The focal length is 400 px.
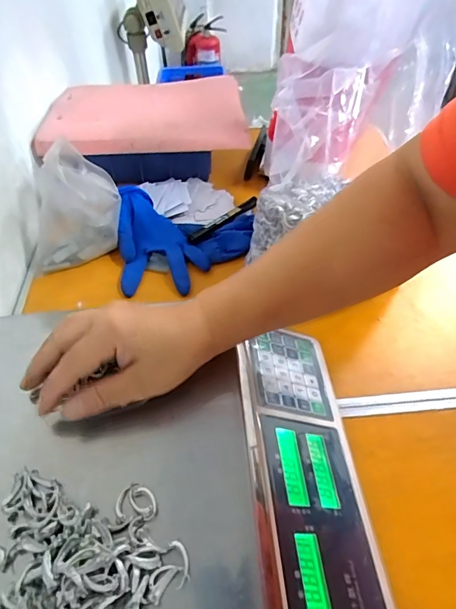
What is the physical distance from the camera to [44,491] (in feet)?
0.861

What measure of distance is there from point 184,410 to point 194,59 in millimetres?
1982

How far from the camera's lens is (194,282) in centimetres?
53.6

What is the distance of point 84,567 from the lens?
0.220 m

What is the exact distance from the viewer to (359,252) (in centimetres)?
28.1

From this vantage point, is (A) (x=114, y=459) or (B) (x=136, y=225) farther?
(B) (x=136, y=225)

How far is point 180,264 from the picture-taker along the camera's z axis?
548 millimetres

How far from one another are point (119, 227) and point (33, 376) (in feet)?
0.960

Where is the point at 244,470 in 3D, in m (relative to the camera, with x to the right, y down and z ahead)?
(0.011, 0.115, 0.288)

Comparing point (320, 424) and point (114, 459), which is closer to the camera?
point (114, 459)

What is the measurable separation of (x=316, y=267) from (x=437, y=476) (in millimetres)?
241

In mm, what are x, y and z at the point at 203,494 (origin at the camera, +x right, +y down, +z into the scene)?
(-16, 124, 271)

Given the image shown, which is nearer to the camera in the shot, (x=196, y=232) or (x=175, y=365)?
(x=175, y=365)

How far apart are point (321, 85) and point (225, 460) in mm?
318

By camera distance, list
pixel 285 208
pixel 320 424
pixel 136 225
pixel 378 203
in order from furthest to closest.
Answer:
1. pixel 136 225
2. pixel 285 208
3. pixel 320 424
4. pixel 378 203

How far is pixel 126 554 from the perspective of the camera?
0.234m

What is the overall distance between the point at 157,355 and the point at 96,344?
0.041m

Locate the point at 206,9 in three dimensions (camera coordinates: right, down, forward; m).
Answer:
(-0.095, -1.297, 1.716)

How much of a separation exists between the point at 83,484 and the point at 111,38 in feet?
3.836

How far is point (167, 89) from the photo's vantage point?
68.8 centimetres

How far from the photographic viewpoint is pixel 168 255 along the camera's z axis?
0.557 m

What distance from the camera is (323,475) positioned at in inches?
13.14

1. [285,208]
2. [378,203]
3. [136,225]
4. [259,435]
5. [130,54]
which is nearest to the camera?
[378,203]
